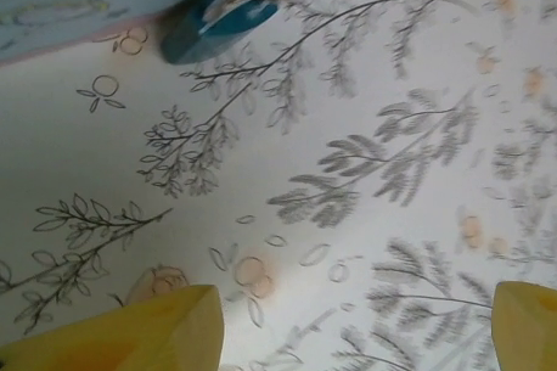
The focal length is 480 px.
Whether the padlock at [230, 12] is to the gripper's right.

No.

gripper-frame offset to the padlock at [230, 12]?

Left by 2.9 cm, up by 4.9 cm and forward by 4.0 cm.

